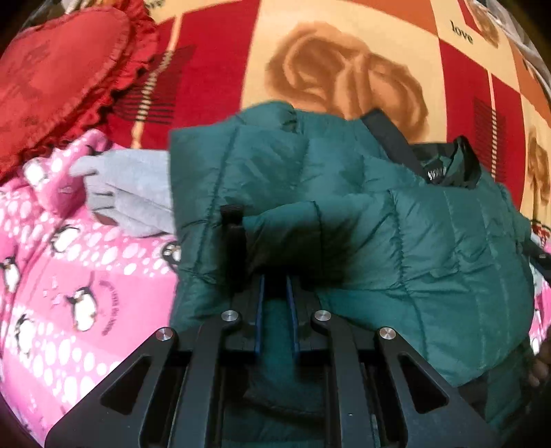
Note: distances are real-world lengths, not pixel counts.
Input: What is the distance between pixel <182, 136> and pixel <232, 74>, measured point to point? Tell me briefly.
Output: That's roughly 13 centimeters.
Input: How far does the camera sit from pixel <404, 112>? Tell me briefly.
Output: Close to 19 centimeters.
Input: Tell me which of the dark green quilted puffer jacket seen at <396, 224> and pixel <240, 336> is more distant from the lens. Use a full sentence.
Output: I think the dark green quilted puffer jacket seen at <396, 224>.
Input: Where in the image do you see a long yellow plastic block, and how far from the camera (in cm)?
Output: I can't see the long yellow plastic block here.
